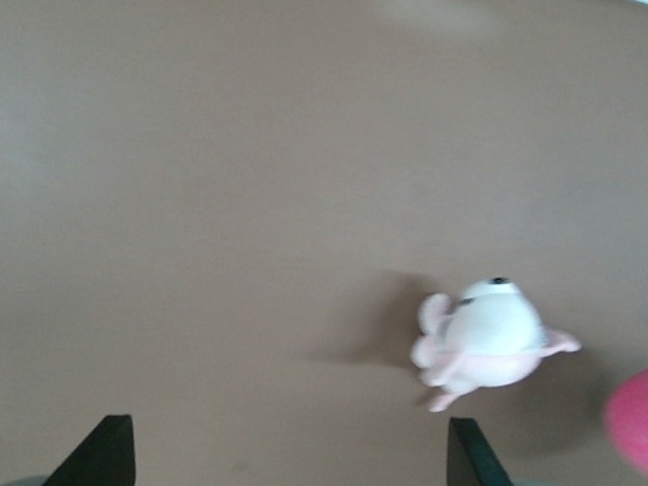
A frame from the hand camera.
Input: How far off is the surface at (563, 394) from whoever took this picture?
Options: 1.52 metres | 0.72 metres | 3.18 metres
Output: 0.72 metres
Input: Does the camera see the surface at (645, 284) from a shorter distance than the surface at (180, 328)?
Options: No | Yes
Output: No
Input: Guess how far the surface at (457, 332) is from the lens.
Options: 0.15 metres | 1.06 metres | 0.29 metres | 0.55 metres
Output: 0.55 metres
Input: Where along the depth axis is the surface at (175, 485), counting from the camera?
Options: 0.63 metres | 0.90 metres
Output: 0.63 metres
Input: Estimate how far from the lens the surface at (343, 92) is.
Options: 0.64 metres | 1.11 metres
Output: 0.64 metres
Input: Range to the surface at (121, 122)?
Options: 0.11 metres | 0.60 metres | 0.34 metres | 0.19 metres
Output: 0.60 metres
